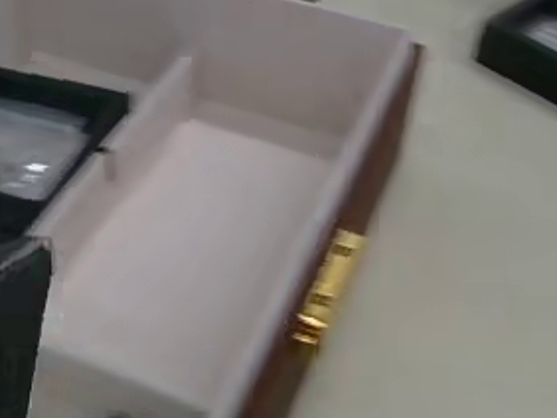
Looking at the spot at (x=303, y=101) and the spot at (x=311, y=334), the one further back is the spot at (x=303, y=101).
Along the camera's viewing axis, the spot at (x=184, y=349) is 225 mm out.
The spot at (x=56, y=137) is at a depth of 277 mm.
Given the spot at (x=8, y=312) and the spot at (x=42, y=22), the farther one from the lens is the spot at (x=42, y=22).
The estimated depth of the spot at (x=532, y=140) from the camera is 313 mm.
